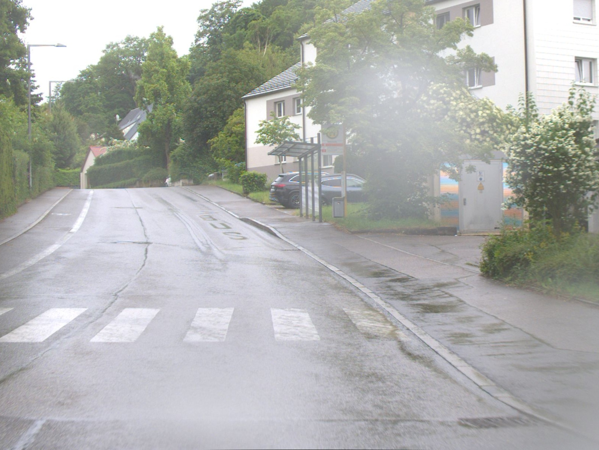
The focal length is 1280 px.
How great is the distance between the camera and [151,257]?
28506 mm

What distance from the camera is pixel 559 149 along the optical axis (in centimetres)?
1895

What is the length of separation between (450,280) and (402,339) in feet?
24.9

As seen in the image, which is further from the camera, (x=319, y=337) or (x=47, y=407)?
(x=319, y=337)

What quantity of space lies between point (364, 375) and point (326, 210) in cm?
3403

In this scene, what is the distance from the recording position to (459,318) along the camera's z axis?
15809 millimetres

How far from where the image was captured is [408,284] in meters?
21.1

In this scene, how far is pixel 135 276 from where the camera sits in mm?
22917

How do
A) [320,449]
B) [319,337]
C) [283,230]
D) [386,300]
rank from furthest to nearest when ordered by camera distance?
[283,230]
[386,300]
[319,337]
[320,449]

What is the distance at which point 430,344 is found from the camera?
44.0 ft

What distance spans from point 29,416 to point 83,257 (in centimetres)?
1929

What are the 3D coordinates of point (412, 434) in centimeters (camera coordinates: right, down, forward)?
(75, 137, 847)

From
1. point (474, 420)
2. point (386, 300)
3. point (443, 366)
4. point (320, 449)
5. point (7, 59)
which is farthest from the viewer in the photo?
point (7, 59)

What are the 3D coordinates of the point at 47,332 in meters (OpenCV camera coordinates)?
(-2.84, 1.20, 14.45)

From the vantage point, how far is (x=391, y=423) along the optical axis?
348 inches

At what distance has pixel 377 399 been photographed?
10.0 metres

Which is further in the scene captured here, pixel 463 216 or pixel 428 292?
pixel 463 216

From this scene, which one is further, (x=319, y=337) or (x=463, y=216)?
(x=463, y=216)

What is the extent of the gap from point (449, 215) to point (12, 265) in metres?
20.1

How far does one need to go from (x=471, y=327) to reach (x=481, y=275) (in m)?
7.14

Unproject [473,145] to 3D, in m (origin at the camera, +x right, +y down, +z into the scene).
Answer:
(5.47, -2.47, 40.30)

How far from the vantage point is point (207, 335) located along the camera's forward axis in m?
14.3

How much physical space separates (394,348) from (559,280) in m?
6.03
